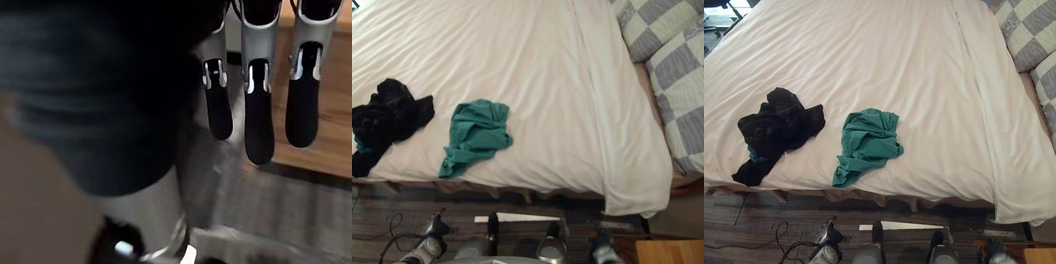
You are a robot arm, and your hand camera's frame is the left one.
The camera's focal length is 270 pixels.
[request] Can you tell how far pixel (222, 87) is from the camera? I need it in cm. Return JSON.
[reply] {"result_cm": 15.3}
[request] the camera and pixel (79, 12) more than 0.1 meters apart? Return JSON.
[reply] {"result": false}
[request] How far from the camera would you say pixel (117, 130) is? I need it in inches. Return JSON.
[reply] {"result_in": 4.4}
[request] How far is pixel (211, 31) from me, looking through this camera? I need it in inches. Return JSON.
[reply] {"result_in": 3.9}
